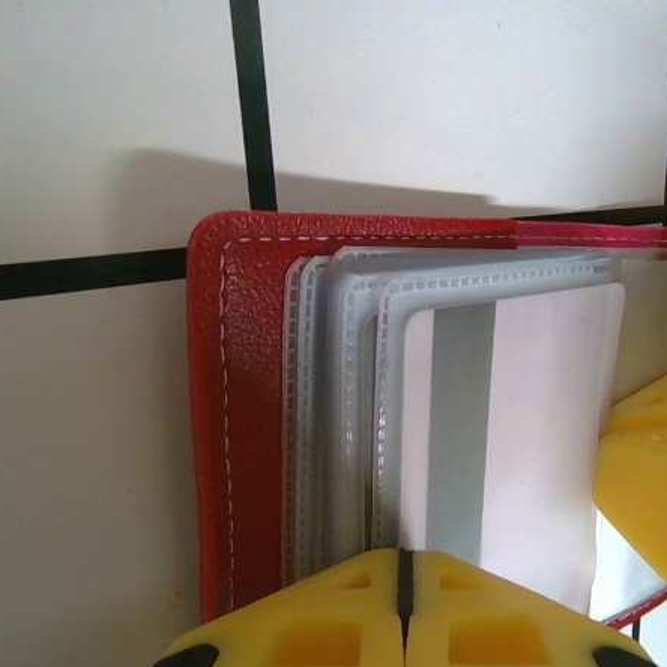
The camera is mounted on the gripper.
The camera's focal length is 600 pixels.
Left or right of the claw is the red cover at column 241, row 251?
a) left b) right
a) left
